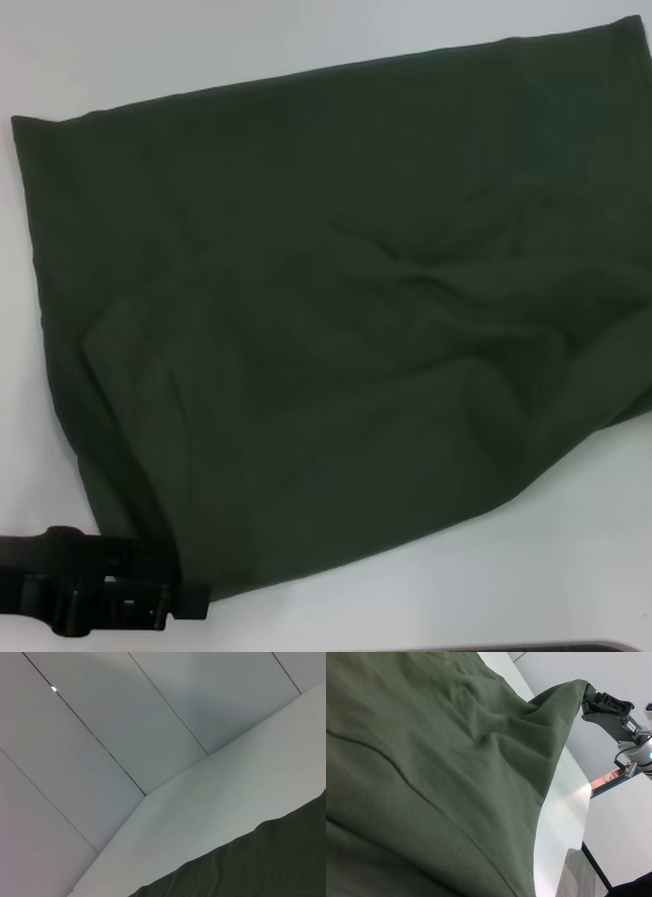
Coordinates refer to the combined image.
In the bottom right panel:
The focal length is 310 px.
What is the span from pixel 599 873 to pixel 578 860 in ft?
0.785

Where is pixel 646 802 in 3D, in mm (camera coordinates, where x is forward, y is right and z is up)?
(2100, 1074, -175)

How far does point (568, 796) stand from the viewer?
1.939 ft

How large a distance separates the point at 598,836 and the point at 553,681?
1.700 metres

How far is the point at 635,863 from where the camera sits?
7.283 feet

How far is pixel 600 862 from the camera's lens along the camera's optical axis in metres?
2.305

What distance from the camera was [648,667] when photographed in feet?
2.501

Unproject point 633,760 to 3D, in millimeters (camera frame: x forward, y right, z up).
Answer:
(577, 271, 30)

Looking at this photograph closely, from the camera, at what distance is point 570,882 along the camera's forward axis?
1.950m

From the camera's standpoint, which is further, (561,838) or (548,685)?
(548,685)

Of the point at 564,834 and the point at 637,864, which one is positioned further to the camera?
the point at 637,864

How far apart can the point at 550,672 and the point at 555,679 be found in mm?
22

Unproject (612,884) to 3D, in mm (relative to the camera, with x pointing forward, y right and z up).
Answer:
(2319, 934, -794)

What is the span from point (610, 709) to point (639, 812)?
186.3 centimetres

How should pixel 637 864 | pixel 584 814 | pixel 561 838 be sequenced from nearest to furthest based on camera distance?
pixel 561 838, pixel 584 814, pixel 637 864

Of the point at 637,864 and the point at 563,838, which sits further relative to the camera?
the point at 637,864

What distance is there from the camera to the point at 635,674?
0.776m

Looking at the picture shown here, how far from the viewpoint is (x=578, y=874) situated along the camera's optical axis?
212.8 centimetres

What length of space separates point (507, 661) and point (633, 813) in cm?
176.1

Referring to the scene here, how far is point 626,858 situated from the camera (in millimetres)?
2235

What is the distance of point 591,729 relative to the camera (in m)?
0.837

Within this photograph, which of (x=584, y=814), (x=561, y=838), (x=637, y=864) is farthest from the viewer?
(x=637, y=864)

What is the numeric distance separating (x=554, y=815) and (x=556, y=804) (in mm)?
40
